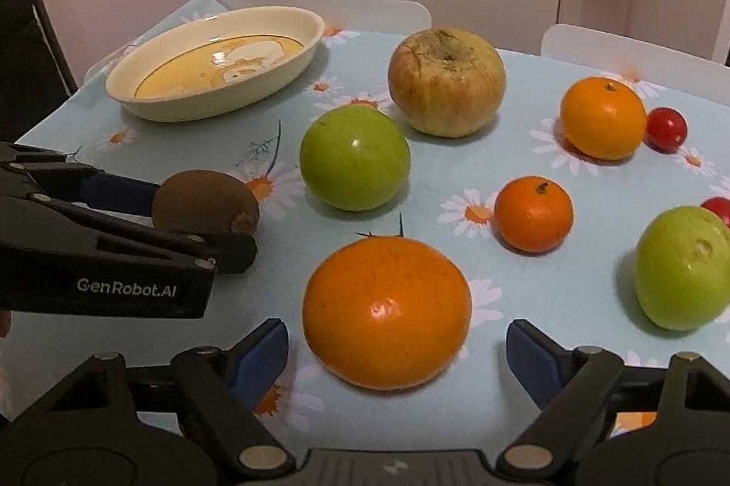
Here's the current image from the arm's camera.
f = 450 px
The span of the orange from edge to edge is 0.057 meters.
The orange is at a depth of 0.140 meters.
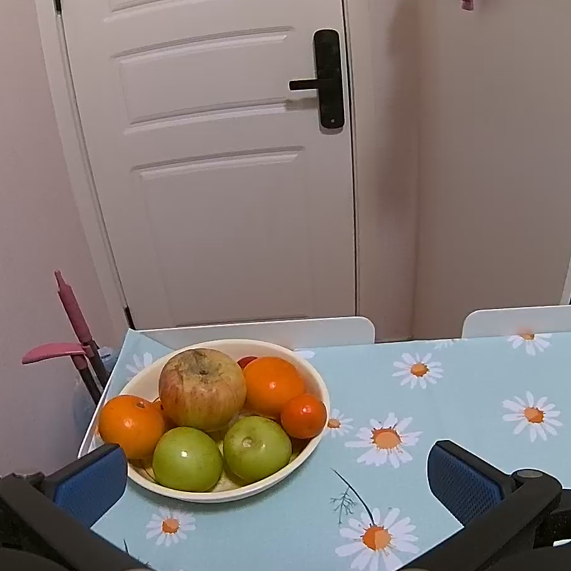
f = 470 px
The span of the small red-orange fruit from edge to edge is 0.037 meters.
The large brownish apple is at a depth of 0.361 meters.
